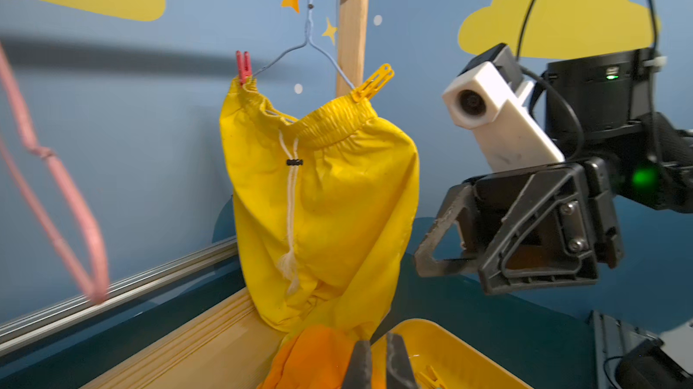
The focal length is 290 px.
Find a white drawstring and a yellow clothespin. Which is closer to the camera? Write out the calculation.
White drawstring: pixel (286, 266), depth ~ 46.0 cm
Yellow clothespin: pixel (364, 92), depth ~ 35.3 cm
Depths: 35.3 < 46.0
Closer to the camera: yellow clothespin
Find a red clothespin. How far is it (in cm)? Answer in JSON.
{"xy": [243, 62], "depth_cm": 46.2}
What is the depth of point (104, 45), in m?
0.422
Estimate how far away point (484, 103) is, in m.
0.193
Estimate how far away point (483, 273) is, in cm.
16.5
